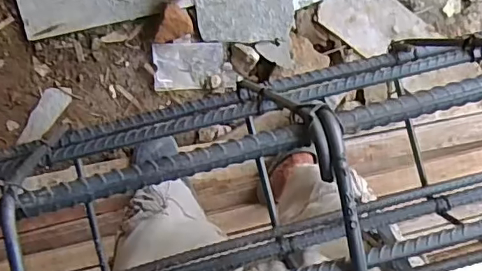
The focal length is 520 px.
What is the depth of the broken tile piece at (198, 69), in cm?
131.0
